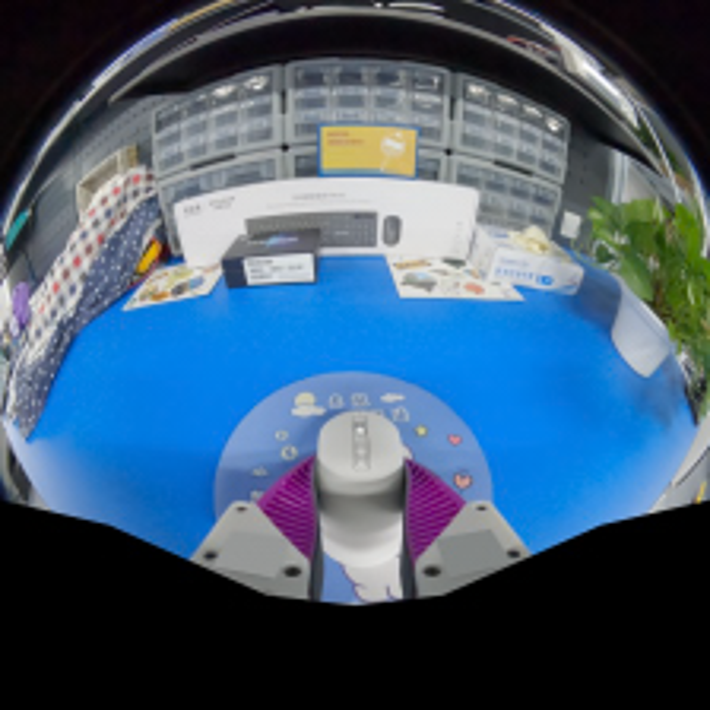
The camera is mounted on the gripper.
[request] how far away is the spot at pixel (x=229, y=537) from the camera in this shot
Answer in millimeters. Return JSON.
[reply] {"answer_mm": 71}
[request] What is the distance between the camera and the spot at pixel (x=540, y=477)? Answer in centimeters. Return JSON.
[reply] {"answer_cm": 18.4}
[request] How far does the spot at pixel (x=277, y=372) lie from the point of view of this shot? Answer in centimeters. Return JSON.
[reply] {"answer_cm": 27.1}
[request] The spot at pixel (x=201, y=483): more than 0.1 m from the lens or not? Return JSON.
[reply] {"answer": true}
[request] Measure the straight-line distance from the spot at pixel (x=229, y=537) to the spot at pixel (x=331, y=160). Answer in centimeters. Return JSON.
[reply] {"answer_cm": 44.1}
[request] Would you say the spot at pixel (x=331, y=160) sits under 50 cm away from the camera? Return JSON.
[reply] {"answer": true}
